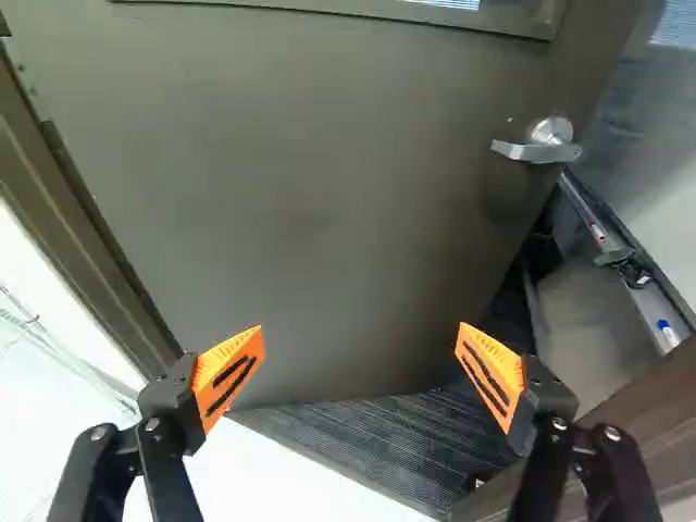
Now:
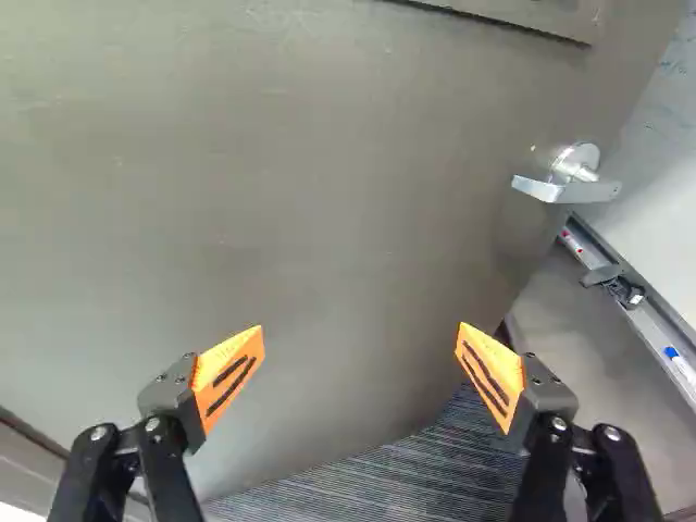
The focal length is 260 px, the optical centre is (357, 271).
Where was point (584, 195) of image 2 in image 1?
[550, 155]
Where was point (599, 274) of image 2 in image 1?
[612, 256]
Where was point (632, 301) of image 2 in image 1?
[639, 281]
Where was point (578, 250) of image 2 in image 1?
[600, 237]
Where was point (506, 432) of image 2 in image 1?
on the gripper
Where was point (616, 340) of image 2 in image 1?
[632, 330]
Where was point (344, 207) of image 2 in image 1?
[365, 154]
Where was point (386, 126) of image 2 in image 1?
[394, 98]
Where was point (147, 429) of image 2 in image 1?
on the gripper
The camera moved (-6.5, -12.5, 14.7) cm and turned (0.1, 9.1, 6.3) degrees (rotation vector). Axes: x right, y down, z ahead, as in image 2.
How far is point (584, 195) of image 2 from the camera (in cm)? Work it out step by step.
Match in image 1: (550, 155)
Lens distortion: small
With the camera's turn undone = (550, 155) rotated by (-0.1, -9.1, -6.3) degrees = (480, 150)
Shift in x = 480 − 584 = -104 px
Pixels from centre = 480 − 357 = 123 px
Depth = (focal length × move right − pixels from centre × move ahead) / shift = (260 × (-6.5) − 123 × 14.7) / (-104) = (-1690 − 1808.1) / (-104) = -3498.1 / (-104) = 33.6 cm
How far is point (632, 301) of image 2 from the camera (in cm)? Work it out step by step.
Match in image 1: (639, 281)
Lens distortion: too large to triangulate
Depth ≈ 64.2 cm
